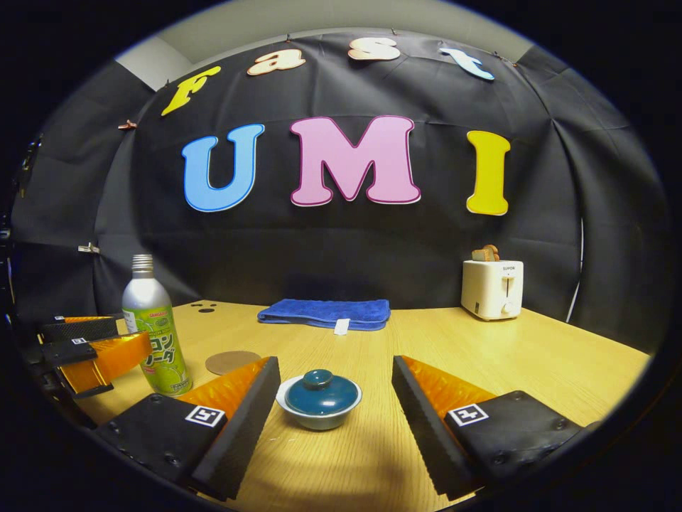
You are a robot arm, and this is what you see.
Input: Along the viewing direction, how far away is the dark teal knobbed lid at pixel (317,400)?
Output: Depth: 15.5 cm.
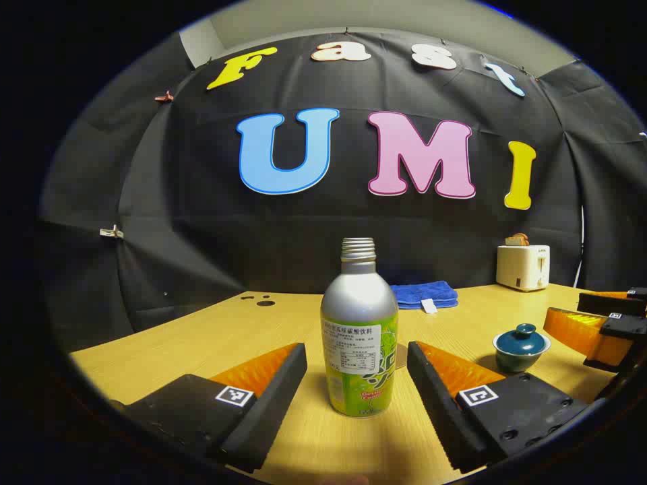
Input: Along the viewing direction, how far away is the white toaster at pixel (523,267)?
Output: Depth: 43.7 cm.
